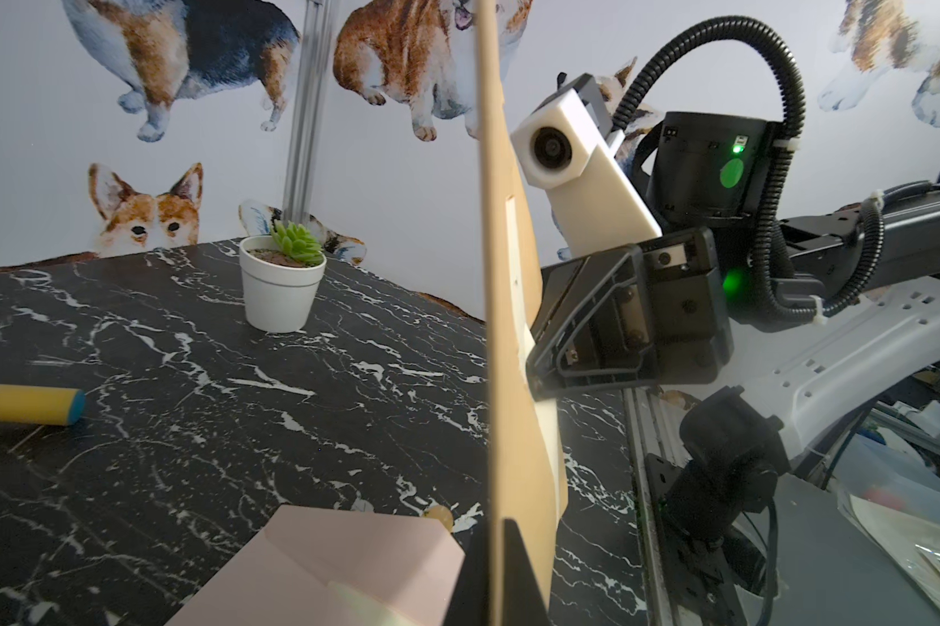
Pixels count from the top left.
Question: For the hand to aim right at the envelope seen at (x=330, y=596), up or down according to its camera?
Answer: down

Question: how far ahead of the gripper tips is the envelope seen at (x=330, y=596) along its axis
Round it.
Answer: roughly 3 in

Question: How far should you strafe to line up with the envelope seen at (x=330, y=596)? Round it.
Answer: left 4 in

